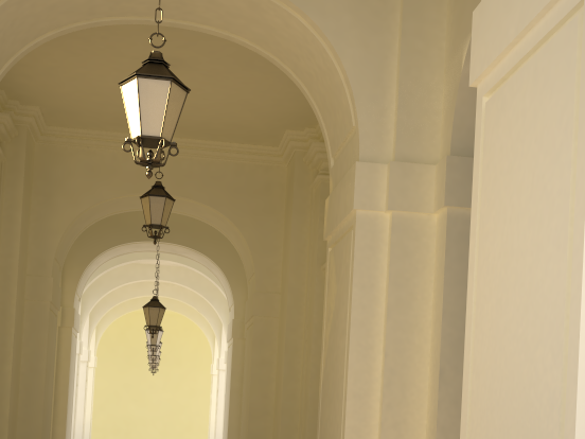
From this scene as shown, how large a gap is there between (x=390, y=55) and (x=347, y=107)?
587mm

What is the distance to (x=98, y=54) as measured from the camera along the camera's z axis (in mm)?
13389

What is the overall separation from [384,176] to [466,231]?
91 cm

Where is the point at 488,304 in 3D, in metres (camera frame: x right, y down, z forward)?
(1.01, 0.44, 4.81)

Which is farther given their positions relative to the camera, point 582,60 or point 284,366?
point 284,366

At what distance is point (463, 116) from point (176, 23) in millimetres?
3292

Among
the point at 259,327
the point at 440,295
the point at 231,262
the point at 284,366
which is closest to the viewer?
the point at 440,295

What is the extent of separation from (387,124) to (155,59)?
2624 millimetres

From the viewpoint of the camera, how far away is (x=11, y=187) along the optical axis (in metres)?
15.5

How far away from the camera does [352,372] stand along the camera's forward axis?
810cm

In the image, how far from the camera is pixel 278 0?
350 inches

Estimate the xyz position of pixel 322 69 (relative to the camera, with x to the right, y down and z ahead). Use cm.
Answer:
(28, -138, 920)

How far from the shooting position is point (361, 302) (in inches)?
324

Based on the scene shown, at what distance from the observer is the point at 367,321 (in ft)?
26.9

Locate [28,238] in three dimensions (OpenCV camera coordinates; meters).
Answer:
(-4.59, 0.32, 16.22)

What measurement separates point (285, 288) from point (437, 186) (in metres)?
8.03

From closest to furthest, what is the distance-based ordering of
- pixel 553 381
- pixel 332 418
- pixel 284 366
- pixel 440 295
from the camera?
pixel 553 381
pixel 440 295
pixel 332 418
pixel 284 366

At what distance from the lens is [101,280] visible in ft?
97.7

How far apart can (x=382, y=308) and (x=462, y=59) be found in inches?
85.3

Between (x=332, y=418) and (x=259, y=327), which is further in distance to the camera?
(x=259, y=327)

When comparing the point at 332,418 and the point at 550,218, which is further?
the point at 332,418

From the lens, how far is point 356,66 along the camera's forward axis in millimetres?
8678

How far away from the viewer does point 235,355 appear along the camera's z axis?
20.9 m
